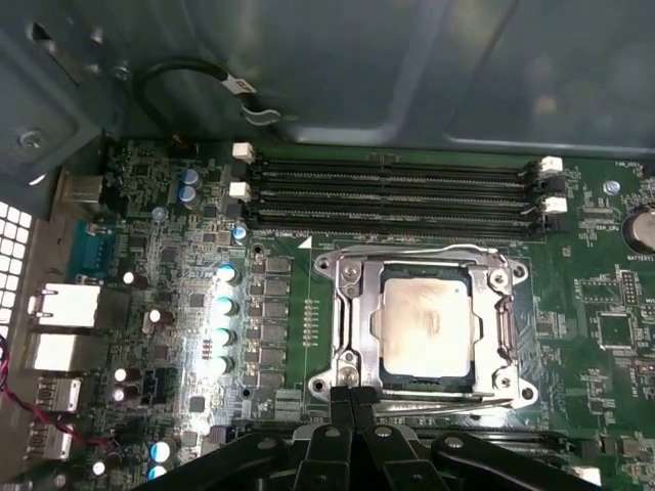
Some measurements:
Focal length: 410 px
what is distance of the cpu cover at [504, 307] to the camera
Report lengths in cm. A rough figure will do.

about 19 cm

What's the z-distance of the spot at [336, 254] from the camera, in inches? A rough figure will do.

about 8 in

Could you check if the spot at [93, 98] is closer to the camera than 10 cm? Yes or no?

no

